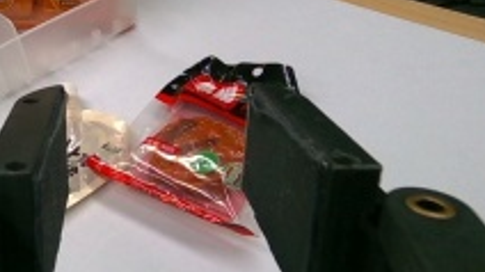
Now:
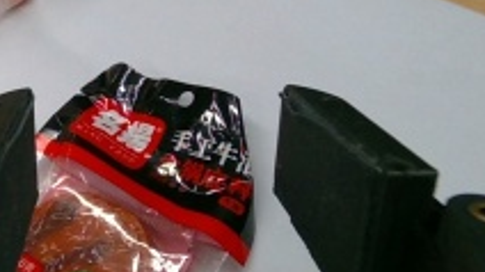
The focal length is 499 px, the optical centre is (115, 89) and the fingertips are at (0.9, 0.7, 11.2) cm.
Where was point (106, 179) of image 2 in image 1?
[212, 112]
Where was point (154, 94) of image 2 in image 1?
[234, 71]
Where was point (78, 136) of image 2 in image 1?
[189, 91]
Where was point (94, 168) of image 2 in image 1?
[203, 106]
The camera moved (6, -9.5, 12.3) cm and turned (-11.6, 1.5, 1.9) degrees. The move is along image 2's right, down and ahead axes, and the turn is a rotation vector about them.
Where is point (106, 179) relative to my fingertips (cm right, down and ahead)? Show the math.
In image 1: (212, 112)
Lens distortion: small
Without the rotation = (212, 112) rotated by (11.6, -1.5, -1.9) degrees = (199, 7)
Parallax in y = 7 − 179 = -172 px
Pixels from centre = 7 − 89 = -82 px
Depth = (focal length × move down − pixels from centre × move ahead) / parallax = (499 × (-9.5) − (-82) × 12.3) / (-172) = (-4740.5 − (-1008.6)) / (-172) = -3731.9 / (-172) = 21.7 cm
Right of the camera = (x − centre x) × depth / focal length = (106 − 115) × 21.7 / 499 = -0.4 cm
Down from the camera = (y − centre y) × depth / focal length = (179 − 89) × 21.7 / 499 = 3.9 cm
Offset = (right, down, depth) − fingertips = (-0.4, 3.9, 21.7) − (0.9, 0.7, 11.2) = (-1.3, 3.2, 10.5) cm
Between the fingers? no
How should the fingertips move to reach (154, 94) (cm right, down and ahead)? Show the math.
In image 1: (234, 71)
Lens distortion: small
Without the rotation = (234, 71) rotated by (11.6, -1.5, -1.9) degrees = (221, -36)
Parallax in y = -36 − 94 = -130 px
Pixels from centre = -36 − 89 = -125 px
Depth = (focal length × move down − pixels from centre × move ahead) / parallax = (499 × (-9.5) − (-125) × 12.3) / (-130) = (-4740.5 − (-1537.5)) / (-130) = -3203 / (-130) = 24.6 cm
Right of the camera = (x − centre x) × depth / focal length = (154 − 115) × 24.6 / 499 = 1.9 cm
Down from the camera = (y − centre y) × depth / focal length = (94 − 89) × 24.6 / 499 = 0.2 cm
Offset = (right, down, depth) − fingertips = (1.9, 0.2, 24.6) − (0.9, 0.7, 11.2) = (1.0, -0.5, 13.4) cm
Between the fingers? no
